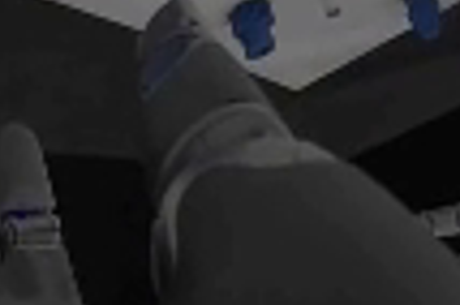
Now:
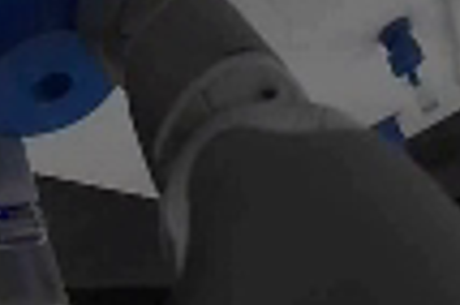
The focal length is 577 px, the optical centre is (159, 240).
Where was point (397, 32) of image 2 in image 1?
out of view
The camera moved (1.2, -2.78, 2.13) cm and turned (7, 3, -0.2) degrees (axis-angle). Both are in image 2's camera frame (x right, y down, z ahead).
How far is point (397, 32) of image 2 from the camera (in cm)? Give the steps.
In image 1: out of view, so can't triangulate
Estimated depth ≈ 21.1 cm
